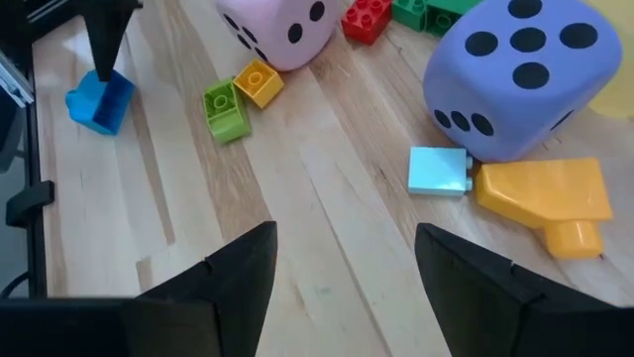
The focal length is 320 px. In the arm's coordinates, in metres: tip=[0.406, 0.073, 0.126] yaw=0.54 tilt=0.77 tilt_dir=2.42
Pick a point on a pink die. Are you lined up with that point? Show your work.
Pink die: at (282, 28)
Where the gripper would land if lowered straight down: (385, 271)
Error right in the picture ~ -0.063 m
Error up in the picture ~ 0.185 m
Picture right, in the arm's axes = (cos(yaw), sin(yaw)) = (cos(0.54), sin(0.54)) = (0.858, 0.514)
Picture up, in the arm's axes = (-sin(yaw), cos(yaw)) = (-0.514, 0.858)
Move = error right * picture right + error up * picture up = -0.063 * (0.858, 0.514) + 0.185 * (-0.514, 0.858) = (-0.149, 0.126) m
Goal = tip + move = (0.406, 0.073) + (-0.149, 0.126) = (0.257, 0.199) m
Length of the move = sqrt((-0.149)**2 + 0.126**2) = 0.195 m
Lined up (within 0.02 m)? 0.195 >= 0.02, so no
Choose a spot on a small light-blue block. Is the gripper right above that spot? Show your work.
Small light-blue block: at (439, 164)
Where the gripper would land if lowered straight down: (385, 271)
Error right in the picture ~ 0.045 m
Error up in the picture ~ 0.072 m
Picture right, in the arm's axes = (cos(yaw), sin(yaw)) = (cos(0.54), sin(0.54)) = (0.858, 0.514)
Picture up, in the arm's axes = (-sin(yaw), cos(yaw)) = (-0.514, 0.858)
Move = error right * picture right + error up * picture up = 0.045 * (0.858, 0.514) + 0.072 * (-0.514, 0.858) = (0.002, 0.085) m
Goal = tip + move = (0.406, 0.073) + (0.002, 0.085) = (0.408, 0.158) m
Length of the move = sqrt(0.002**2 + 0.085**2) = 0.085 m
Lined up (within 0.02 m)? 0.085 >= 0.02, so no
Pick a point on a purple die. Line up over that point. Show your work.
Purple die: at (525, 59)
Where the gripper would land if lowered straight down: (385, 271)
Error right in the picture ~ 0.089 m
Error up in the picture ~ 0.102 m
Picture right, in the arm's axes = (cos(yaw), sin(yaw)) = (cos(0.54), sin(0.54)) = (0.858, 0.514)
Picture up, in the arm's axes = (-sin(yaw), cos(yaw)) = (-0.514, 0.858)
Move = error right * picture right + error up * picture up = 0.089 * (0.858, 0.514) + 0.102 * (-0.514, 0.858) = (0.024, 0.133) m
Goal = tip + move = (0.406, 0.073) + (0.024, 0.133) = (0.430, 0.206) m
Length of the move = sqrt(0.024**2 + 0.133**2) = 0.135 m
Lined up to begin with (within 0.02 m)? 0.135 >= 0.02, so no
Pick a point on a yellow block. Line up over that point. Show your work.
Yellow block: at (547, 193)
Where the gripper would land if lowered straight down: (385, 271)
Error right in the picture ~ 0.101 m
Error up in the picture ~ 0.041 m
Picture right, in the arm's axes = (cos(yaw), sin(yaw)) = (cos(0.54), sin(0.54)) = (0.858, 0.514)
Picture up, in the arm's axes = (-sin(yaw), cos(yaw)) = (-0.514, 0.858)
Move = error right * picture right + error up * picture up = 0.101 * (0.858, 0.514) + 0.041 * (-0.514, 0.858) = (0.066, 0.087) m
Goal = tip + move = (0.406, 0.073) + (0.066, 0.087) = (0.472, 0.160) m
Length of the move = sqrt(0.066**2 + 0.087**2) = 0.109 m
Lined up to begin with (within 0.02 m)? 0.109 >= 0.02, so no
